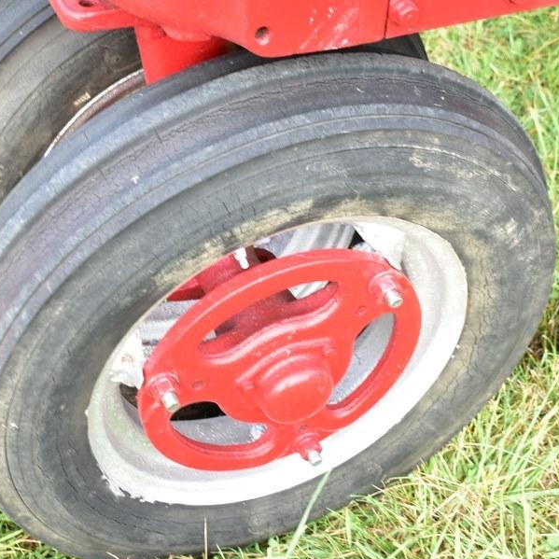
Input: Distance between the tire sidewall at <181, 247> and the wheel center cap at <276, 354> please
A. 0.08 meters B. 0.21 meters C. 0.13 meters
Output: B
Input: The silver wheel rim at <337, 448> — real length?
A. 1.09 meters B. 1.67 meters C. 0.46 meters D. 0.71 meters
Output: C
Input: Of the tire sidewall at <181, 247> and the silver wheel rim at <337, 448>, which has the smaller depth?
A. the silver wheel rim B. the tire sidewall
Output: B
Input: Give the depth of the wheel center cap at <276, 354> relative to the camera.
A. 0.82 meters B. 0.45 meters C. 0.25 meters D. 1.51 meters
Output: D
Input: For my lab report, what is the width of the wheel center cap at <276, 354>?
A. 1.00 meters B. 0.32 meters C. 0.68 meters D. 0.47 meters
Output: B
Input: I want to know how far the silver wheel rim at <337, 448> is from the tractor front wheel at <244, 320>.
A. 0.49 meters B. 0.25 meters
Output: B
